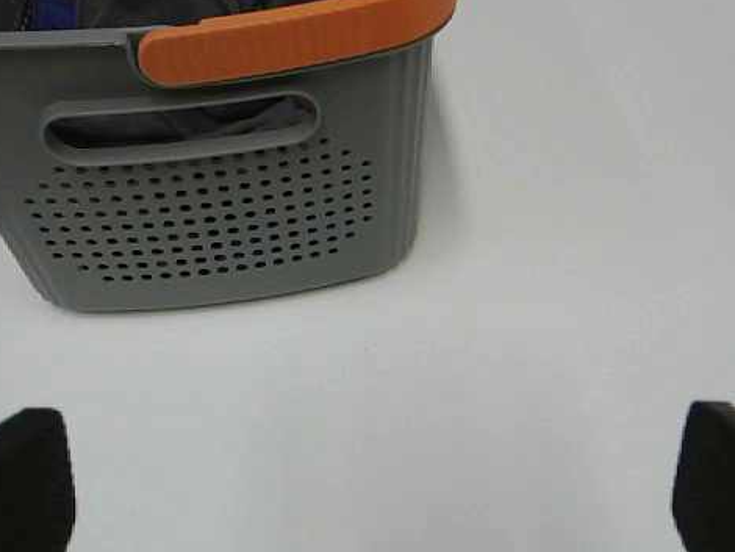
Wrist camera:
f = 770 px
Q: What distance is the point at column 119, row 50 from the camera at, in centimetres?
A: 30.4cm.
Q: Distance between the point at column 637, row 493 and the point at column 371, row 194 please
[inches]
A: ~7.8in
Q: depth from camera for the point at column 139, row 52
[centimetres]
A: Maybe 30.3cm.
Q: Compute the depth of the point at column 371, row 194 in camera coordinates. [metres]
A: About 0.405m.
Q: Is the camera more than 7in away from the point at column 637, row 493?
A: yes
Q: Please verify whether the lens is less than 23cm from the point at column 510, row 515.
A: no
